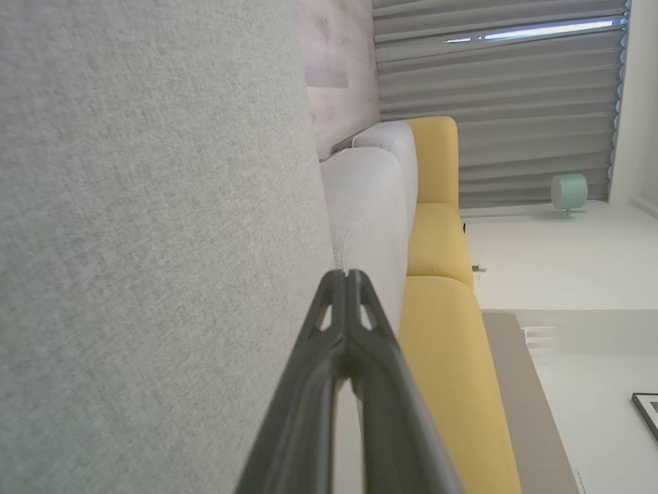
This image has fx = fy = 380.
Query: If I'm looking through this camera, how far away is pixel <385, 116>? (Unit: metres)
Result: 3.520 metres
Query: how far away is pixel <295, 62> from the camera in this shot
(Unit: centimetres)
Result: 33.4 centimetres
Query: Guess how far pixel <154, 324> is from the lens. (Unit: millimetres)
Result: 146 millimetres
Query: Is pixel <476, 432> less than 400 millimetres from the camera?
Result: no
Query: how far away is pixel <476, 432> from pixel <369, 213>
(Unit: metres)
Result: 0.621 metres
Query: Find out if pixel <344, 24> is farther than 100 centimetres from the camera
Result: yes
